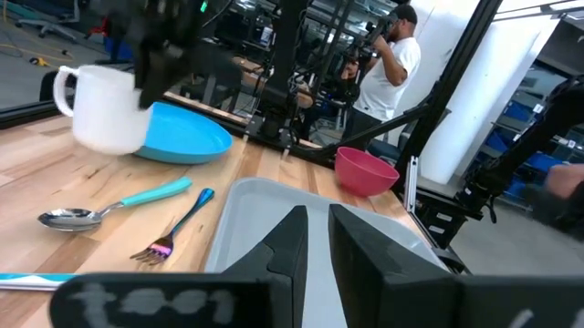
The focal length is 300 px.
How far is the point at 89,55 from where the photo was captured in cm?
371.4

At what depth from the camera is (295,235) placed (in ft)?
0.26

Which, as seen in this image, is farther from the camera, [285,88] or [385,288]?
[285,88]

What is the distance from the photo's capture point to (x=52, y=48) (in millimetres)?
3489

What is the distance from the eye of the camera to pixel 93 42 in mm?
4132

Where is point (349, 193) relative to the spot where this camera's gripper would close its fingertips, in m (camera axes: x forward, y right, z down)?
(0.568, 0.117, 0.043)

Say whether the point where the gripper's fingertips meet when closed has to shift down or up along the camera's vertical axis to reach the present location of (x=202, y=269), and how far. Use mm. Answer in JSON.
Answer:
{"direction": "down", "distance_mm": 92}

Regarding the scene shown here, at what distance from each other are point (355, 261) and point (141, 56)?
336 mm

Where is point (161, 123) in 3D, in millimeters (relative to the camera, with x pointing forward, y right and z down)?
(631, -286, -93)

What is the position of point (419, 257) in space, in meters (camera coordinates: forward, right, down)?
(0.066, 0.028, 0.020)

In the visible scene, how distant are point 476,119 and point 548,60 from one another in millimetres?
1274

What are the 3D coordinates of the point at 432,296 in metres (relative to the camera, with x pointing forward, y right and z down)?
(0.042, 0.020, 0.019)

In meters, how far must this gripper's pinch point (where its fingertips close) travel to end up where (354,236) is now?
0.03

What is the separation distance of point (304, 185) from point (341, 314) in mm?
319

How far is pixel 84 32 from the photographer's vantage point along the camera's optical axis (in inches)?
160.83

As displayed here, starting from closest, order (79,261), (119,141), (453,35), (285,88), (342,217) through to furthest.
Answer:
(342,217) → (79,261) → (119,141) → (285,88) → (453,35)

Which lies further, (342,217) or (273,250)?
(342,217)

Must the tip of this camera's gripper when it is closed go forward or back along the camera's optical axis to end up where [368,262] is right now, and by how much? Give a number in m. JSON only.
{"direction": "back", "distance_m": 0.044}

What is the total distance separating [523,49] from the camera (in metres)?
3.57

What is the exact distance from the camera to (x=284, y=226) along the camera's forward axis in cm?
8.4

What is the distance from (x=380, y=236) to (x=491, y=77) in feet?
14.68

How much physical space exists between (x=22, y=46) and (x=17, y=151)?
406.1 cm

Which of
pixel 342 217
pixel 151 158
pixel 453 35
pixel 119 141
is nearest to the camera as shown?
pixel 342 217

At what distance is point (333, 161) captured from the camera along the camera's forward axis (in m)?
0.81

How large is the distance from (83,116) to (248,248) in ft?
0.81

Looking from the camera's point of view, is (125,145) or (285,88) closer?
(125,145)

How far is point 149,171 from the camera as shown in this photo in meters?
0.46
